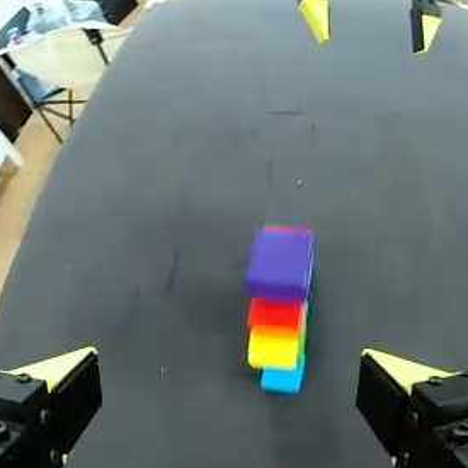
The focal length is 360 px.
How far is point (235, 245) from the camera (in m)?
0.35
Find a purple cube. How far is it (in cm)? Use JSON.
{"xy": [281, 262], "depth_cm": 20.3}
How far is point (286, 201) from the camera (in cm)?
36.5
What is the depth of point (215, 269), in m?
0.34
